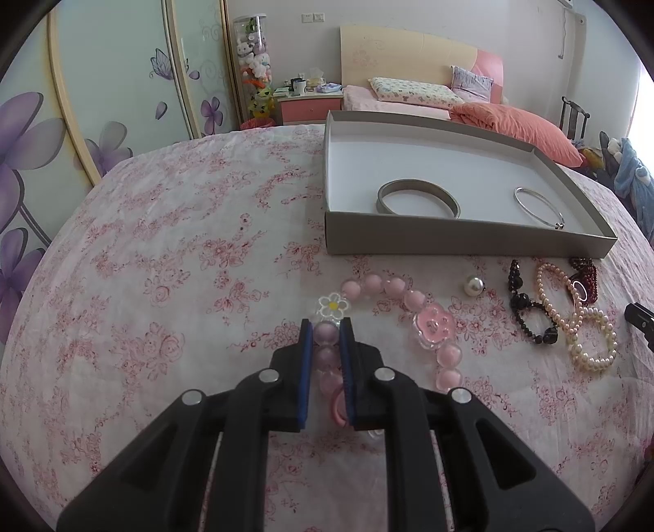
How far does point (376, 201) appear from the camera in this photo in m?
0.20

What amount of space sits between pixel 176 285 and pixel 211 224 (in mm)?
61

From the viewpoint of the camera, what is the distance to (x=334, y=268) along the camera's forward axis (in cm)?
15.6

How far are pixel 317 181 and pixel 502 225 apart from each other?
0.16 metres

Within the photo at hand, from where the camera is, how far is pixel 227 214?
0.639 feet

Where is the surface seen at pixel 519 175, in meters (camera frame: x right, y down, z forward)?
(0.254, -0.120, 0.241)

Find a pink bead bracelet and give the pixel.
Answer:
[395, 287]

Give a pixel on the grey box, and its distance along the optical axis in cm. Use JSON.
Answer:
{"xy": [470, 240], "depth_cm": 14.4}

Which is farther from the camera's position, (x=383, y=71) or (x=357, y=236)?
(x=383, y=71)

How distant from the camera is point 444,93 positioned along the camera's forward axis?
4.412ft

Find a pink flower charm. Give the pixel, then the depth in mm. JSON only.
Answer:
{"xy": [434, 327], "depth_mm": 124}

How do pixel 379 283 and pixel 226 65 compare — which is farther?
pixel 226 65

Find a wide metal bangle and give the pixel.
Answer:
(417, 199)

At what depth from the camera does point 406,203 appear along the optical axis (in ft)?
0.63

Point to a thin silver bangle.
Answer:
[540,207]

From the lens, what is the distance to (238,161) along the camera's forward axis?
25.7cm

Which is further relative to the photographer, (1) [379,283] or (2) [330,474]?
(1) [379,283]

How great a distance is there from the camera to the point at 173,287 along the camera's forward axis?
0.486ft

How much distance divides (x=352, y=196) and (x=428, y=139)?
173 mm

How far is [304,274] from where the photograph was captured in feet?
0.50

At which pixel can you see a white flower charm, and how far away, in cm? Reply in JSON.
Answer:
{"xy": [334, 306], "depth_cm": 13.7}

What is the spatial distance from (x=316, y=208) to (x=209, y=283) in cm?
9.9

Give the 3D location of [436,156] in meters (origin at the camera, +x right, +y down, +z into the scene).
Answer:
(0.128, -0.128, 0.251)
